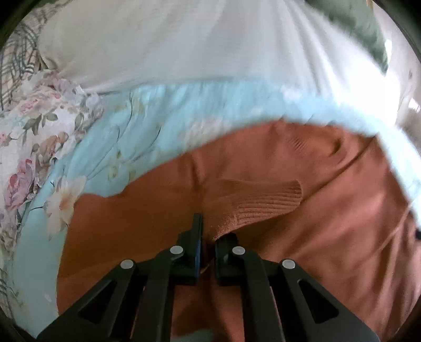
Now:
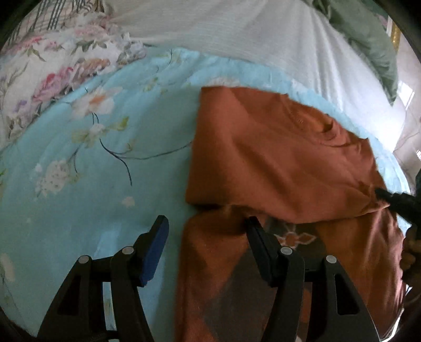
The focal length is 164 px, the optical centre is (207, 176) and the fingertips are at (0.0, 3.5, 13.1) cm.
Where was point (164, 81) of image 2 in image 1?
[129, 155]
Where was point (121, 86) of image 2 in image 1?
[84, 175]
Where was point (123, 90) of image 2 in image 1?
[86, 182]
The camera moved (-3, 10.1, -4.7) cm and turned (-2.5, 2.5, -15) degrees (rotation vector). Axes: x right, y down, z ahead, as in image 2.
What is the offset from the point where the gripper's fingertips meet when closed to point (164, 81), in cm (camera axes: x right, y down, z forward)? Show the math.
Same point in image 1: (129, 155)
Lens distortion: too large to triangulate
Estimated depth ≈ 24.5 cm
Right of the camera ≈ -7.5 cm
Down from the camera ≈ -16.6 cm
Offset = (right, down, depth) - fingertips = (-7.5, -16.6, 24.5) - (0.0, 3.5, 13.1) = (-7.5, -20.1, 11.4) cm
Is that point where the fingertips would close? no
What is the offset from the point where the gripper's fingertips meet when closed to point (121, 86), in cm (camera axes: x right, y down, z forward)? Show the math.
Same point in image 1: (84, 175)
Lens distortion: too large to triangulate
Estimated depth ≈ 22.6 cm
Right of the camera ≈ -15.0 cm
Down from the camera ≈ -15.7 cm
Offset = (right, down, depth) - fingertips = (-15.0, -15.7, 22.6) - (0.0, 3.5, 13.1) = (-15.0, -19.2, 9.5) cm
Is that point where the fingertips would close? no
